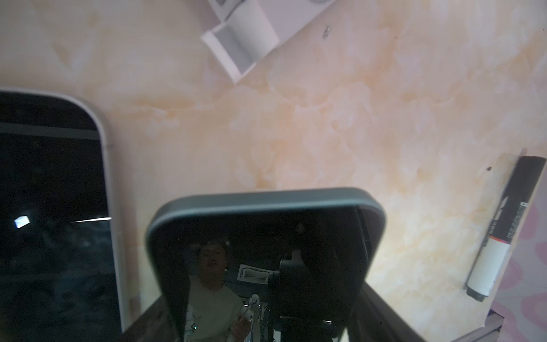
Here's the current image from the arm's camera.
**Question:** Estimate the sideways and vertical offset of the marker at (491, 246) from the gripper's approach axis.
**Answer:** right 23.3 cm / down 6.5 cm

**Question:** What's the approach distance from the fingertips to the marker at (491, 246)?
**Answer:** 7.9 cm

